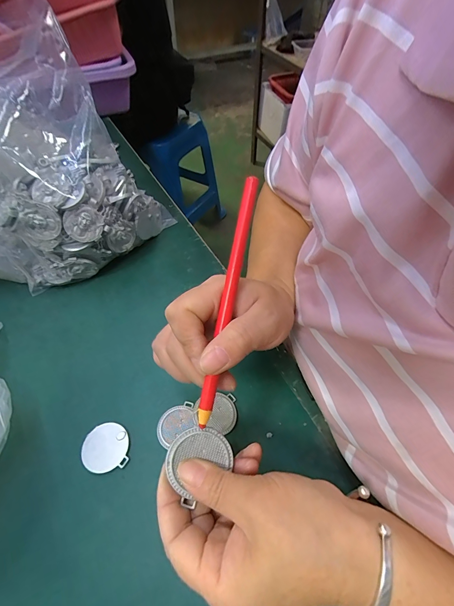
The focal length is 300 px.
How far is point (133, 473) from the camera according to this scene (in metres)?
0.259

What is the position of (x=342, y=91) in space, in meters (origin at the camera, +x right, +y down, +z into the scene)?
(0.069, -0.127, 0.179)

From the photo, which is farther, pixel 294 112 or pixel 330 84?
pixel 294 112

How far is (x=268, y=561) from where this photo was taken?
0.137m

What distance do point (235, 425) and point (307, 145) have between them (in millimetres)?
243

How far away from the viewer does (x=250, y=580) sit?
5.42 inches

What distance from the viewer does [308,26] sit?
6.068 ft

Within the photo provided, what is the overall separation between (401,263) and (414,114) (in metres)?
0.072

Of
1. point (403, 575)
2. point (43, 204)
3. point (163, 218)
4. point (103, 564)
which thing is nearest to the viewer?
point (403, 575)

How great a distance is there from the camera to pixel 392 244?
0.157 metres

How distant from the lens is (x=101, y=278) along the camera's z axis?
0.385 meters

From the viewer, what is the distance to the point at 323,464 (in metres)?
0.262

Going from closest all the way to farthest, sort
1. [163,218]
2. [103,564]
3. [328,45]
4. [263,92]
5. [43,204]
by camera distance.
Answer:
[328,45] → [103,564] → [43,204] → [163,218] → [263,92]

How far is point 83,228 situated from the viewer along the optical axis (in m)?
0.323

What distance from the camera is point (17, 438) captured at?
0.274 m

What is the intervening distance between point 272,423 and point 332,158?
0.226 m

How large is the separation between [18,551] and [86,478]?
64 mm

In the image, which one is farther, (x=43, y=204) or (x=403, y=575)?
(x=43, y=204)

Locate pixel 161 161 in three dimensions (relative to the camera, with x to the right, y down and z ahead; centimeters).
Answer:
(-23.5, -50.8, 106.5)

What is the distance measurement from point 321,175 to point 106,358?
0.273 meters

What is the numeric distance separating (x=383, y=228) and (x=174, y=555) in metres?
0.203

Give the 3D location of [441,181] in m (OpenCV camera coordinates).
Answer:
(0.097, -0.055, 0.134)

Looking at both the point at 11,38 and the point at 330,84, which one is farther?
the point at 11,38
